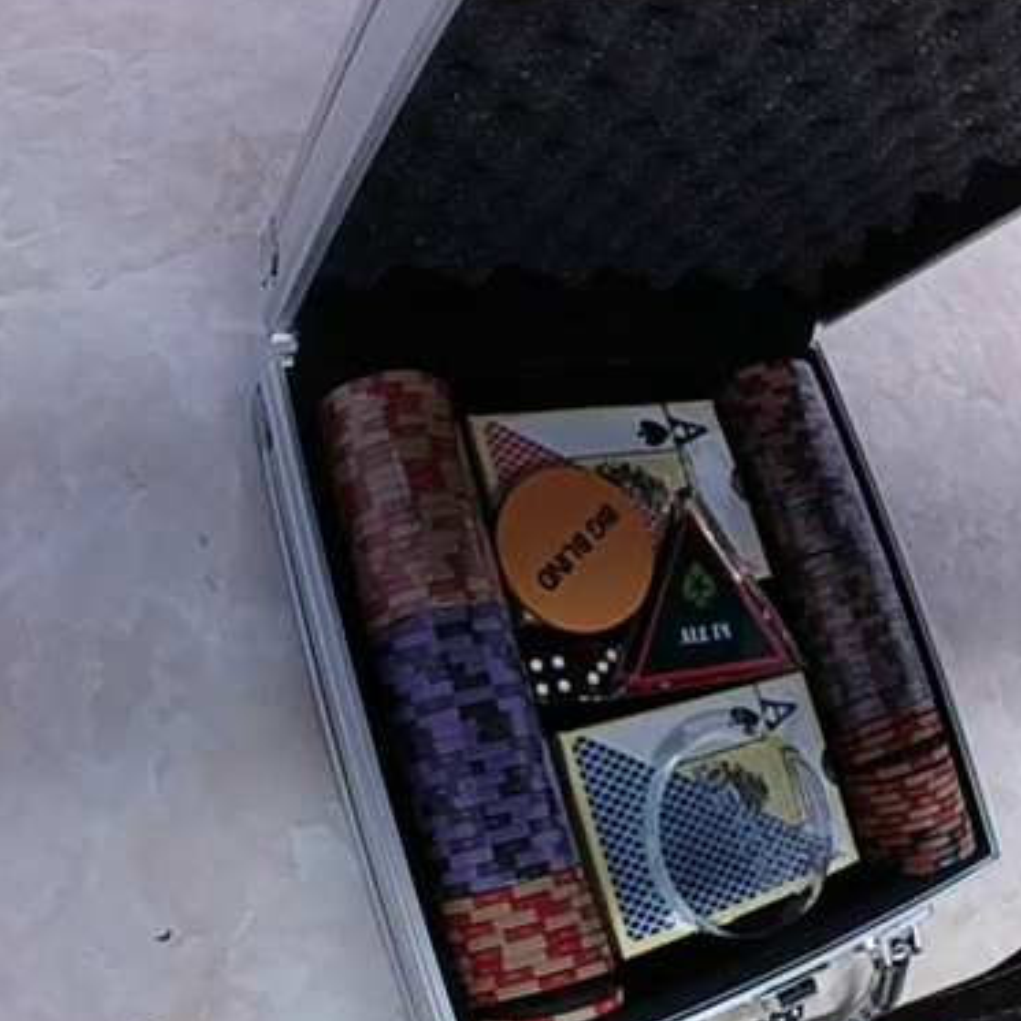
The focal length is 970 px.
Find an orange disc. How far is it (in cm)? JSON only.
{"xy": [573, 537], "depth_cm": 27.2}
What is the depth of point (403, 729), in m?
0.236
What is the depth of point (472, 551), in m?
0.247
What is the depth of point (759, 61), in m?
0.190
